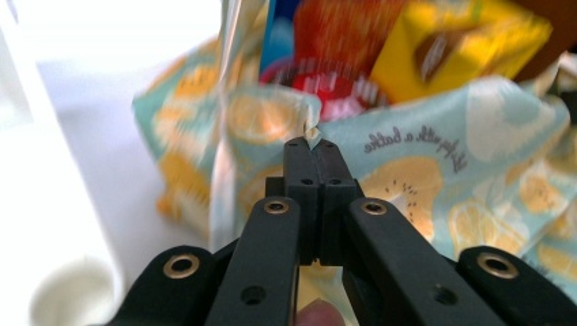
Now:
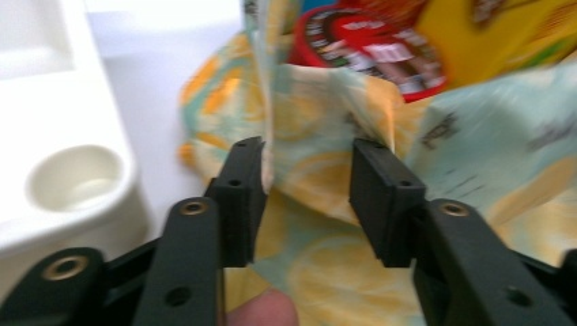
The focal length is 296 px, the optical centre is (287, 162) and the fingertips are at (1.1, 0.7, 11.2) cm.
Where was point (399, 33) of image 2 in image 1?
[353, 85]
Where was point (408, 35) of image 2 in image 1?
[361, 87]
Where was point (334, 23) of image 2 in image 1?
[295, 79]
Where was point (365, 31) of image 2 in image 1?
[321, 89]
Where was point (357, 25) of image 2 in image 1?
[314, 81]
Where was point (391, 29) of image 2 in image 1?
[345, 82]
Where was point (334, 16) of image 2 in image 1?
[294, 73]
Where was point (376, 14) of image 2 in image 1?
[331, 63]
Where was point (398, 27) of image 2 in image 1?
[351, 78]
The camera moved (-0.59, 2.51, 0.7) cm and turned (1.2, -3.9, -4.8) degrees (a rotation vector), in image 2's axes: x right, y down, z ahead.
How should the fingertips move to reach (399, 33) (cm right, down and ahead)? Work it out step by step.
Same point in image 1: (353, 85)
Lens distortion: small
With the camera's turn undone = (353, 85) rotated by (-1.2, 3.9, 4.8) degrees = (380, 97)
Disparity in y = 97 - 33 = 64 px
Pixels from centre = 97 - 162 = -65 px
Depth = (focal length × move down - pixels from centre × move ahead) / disparity = (296 × 2.51 - (-65) × 0.7) / 64 = (742.96 - (-45.5)) / 64 = 788.46 / 64 = 12.3 cm
Right of the camera = (x - centre x) × depth / focal length = (399 - 287) × 12.3 / 296 = 4.7 cm
Down from the camera = (y - centre y) × depth / focal length = (33 - 162) × 12.3 / 296 = -5.4 cm
Offset = (right, down, depth) - fingertips = (4.7, -5.4, 12.3) - (1.1, 0.7, 11.2) = (3.6, -6.1, 1.1) cm
Between the fingers? no
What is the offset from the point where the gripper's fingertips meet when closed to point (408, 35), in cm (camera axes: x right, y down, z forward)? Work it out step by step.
Same point in image 1: (361, 87)
Lens distortion: small
With the camera's turn undone = (361, 87) rotated by (-1.2, 3.9, 4.8) degrees = (388, 99)
Disparity in y = 99 - 35 = 64 px
Pixels from centre = 99 - 162 = -63 px
Depth = (focal length × move down - pixels from centre × move ahead) / disparity = (296 × 2.51 - (-63) × 0.7) / 64 = (742.96 - (-44.1)) / 64 = 787.06 / 64 = 12.3 cm
Right of the camera = (x - centre x) × depth / focal length = (408 - 287) × 12.3 / 296 = 5.0 cm
Down from the camera = (y - centre y) × depth / focal length = (35 - 162) × 12.3 / 296 = -5.3 cm
Offset = (right, down, depth) - fingertips = (5.0, -5.3, 12.3) - (1.1, 0.7, 11.2) = (3.9, -6.0, 1.1) cm
Between the fingers? no
